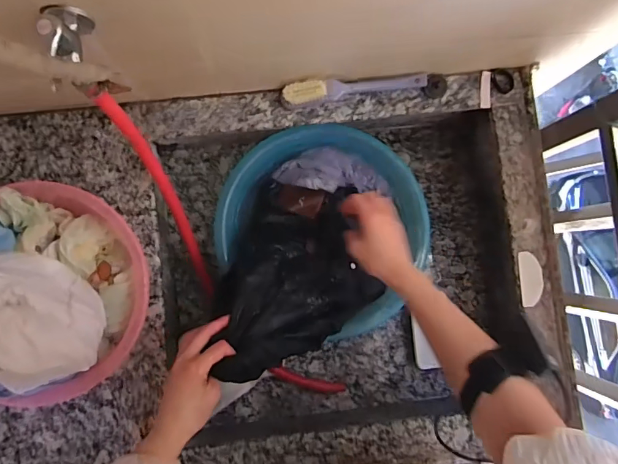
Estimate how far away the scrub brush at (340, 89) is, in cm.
67.8
